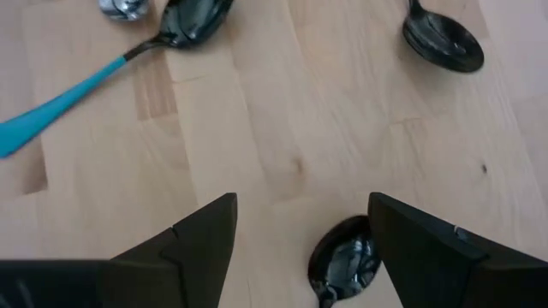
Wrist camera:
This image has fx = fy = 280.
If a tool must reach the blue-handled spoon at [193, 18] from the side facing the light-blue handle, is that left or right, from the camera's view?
left

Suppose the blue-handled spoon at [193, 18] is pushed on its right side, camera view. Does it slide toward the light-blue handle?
yes

